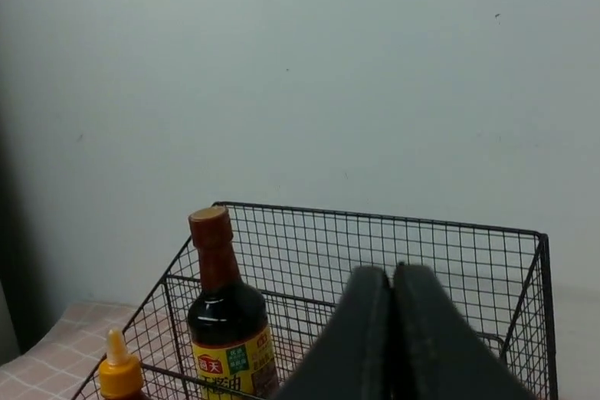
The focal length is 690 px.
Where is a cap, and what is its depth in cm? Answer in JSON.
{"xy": [212, 234], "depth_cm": 55.4}
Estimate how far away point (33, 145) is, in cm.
117.2
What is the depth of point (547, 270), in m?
0.567
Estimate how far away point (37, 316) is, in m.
1.341
